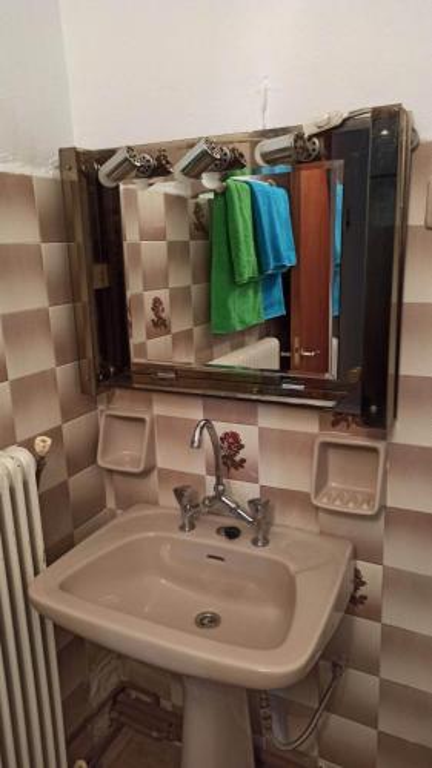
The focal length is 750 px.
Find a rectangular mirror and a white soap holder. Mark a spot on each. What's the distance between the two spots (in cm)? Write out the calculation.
Rectangular mirror: at (269, 306), depth: about 151.1 cm
White soap holder: at (348, 473), depth: about 153.6 cm
Offset in the image plane: about 37.5 cm
Depth offset = 153.6 - 151.1 = 2.5 cm
Total distance = sqrt(offset in the image plane^2 + depth offset^2) = sqrt(37.5^2 + 2.5^2) = 37.6 cm
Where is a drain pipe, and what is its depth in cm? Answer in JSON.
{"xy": [311, 722], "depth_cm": 161.0}
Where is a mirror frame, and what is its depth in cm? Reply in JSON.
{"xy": [242, 381], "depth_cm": 156.6}
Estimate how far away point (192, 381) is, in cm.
163.1
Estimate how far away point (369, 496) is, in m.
1.51
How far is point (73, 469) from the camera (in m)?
1.74
